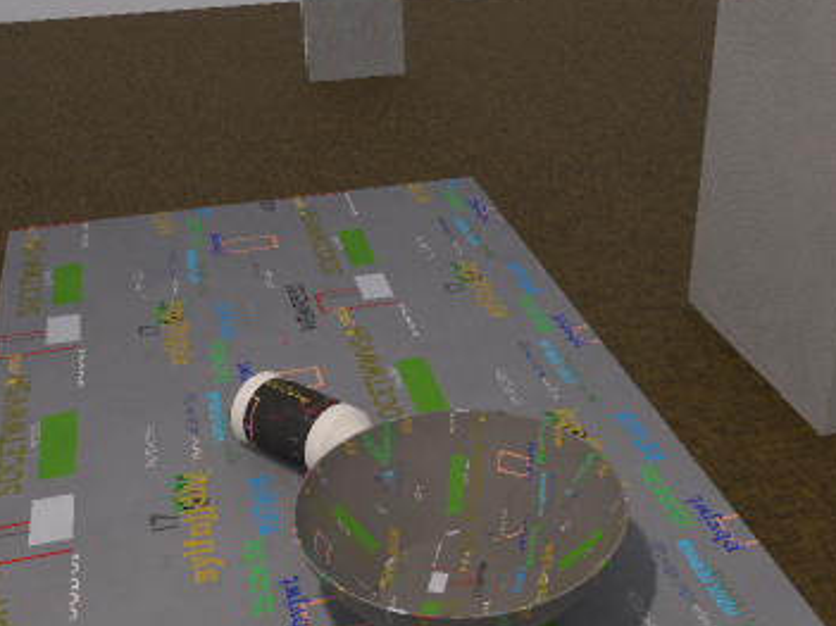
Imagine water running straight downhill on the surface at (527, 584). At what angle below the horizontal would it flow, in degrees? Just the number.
0
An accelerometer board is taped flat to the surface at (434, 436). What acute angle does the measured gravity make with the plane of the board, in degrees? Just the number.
25
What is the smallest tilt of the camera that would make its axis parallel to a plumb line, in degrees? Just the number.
62
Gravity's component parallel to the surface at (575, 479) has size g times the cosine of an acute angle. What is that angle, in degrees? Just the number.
29
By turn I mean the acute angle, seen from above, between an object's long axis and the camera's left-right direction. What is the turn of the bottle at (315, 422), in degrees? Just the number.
40
